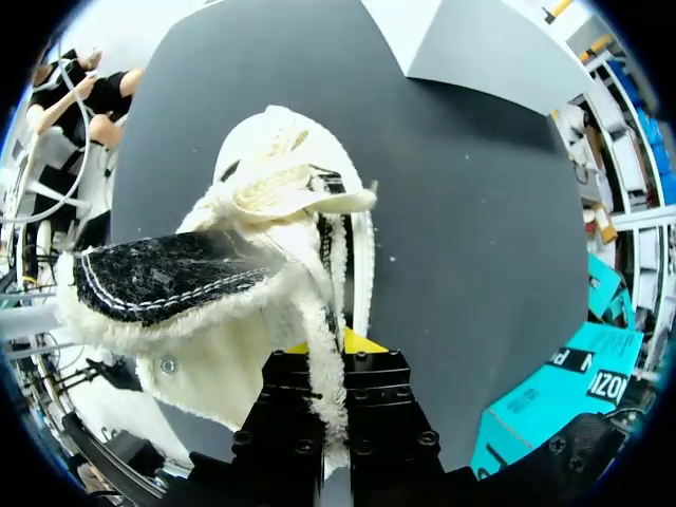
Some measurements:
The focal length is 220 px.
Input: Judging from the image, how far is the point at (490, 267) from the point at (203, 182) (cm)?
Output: 27.7 centimeters
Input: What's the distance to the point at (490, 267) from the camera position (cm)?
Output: 18.0 centimeters
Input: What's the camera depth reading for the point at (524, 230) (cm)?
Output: 18.4 centimeters
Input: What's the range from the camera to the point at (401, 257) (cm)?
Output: 17.4 centimeters
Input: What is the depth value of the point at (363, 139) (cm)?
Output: 17.5 centimeters
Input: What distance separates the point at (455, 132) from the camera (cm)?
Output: 18.2 centimeters
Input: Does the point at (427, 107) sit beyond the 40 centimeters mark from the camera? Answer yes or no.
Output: No
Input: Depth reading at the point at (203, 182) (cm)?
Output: 16.5 centimeters
